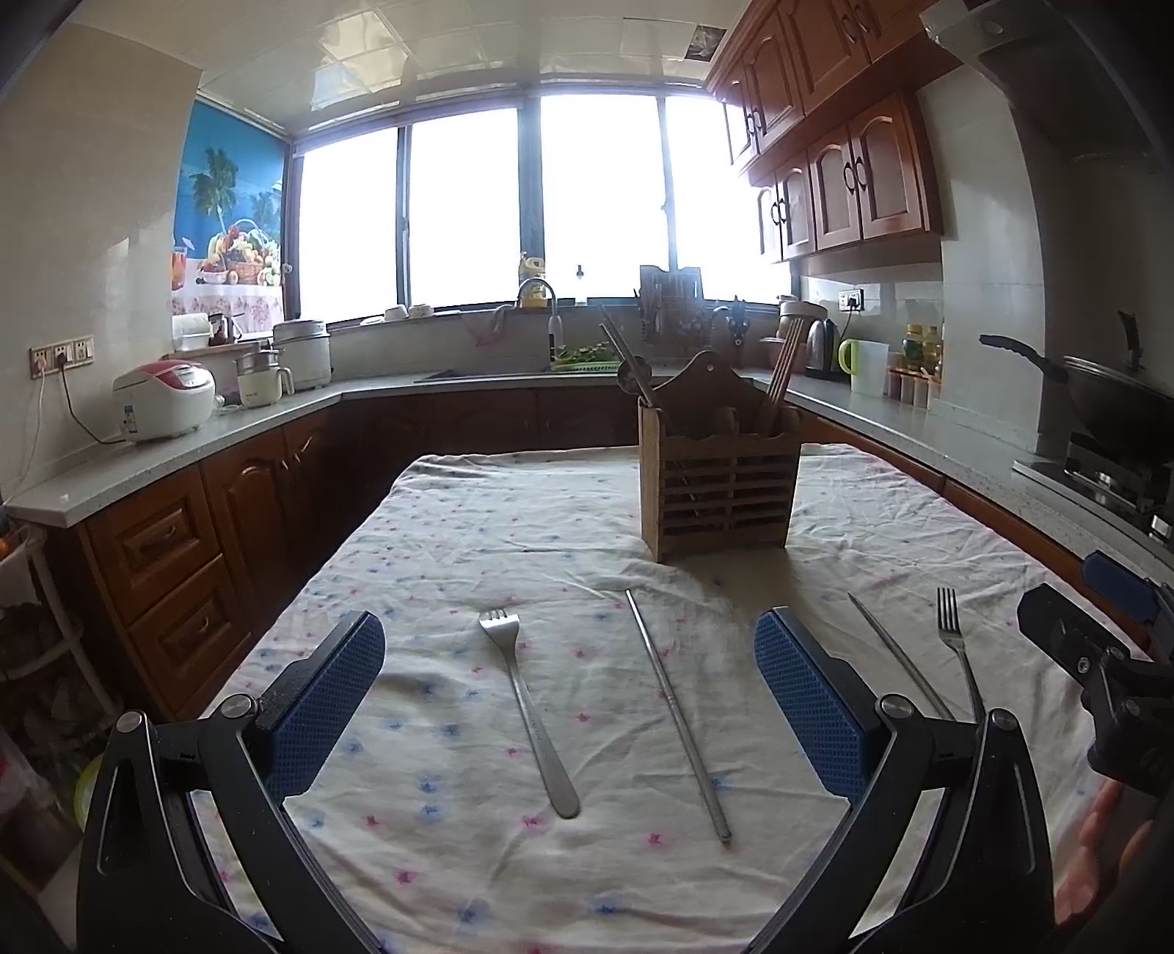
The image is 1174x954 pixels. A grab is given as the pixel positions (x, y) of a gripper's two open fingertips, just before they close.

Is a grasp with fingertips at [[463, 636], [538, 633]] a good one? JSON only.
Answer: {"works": true}

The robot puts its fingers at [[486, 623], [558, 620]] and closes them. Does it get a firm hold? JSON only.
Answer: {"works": false, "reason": "slips"}

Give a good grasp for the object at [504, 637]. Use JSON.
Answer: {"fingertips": [[467, 641], [536, 630]]}

